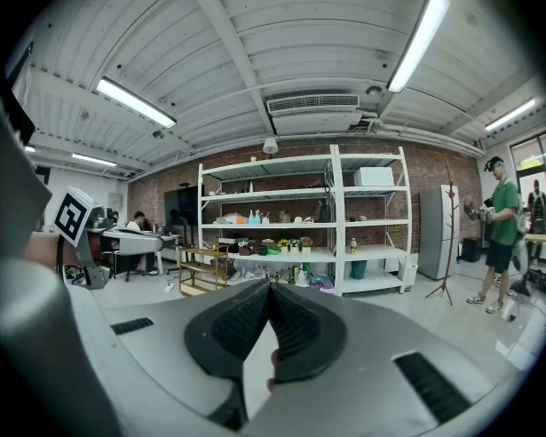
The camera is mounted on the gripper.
Looking through the camera, the surface at (162, 146) is about 246 centimeters away.
Looking through the camera, the surface at (168, 194) is about 239 centimeters away.
Looking through the camera, the surface at (238, 150) is about 246 centimeters away.
Looking through the camera, the surface at (337, 197) is about 149 centimeters away.
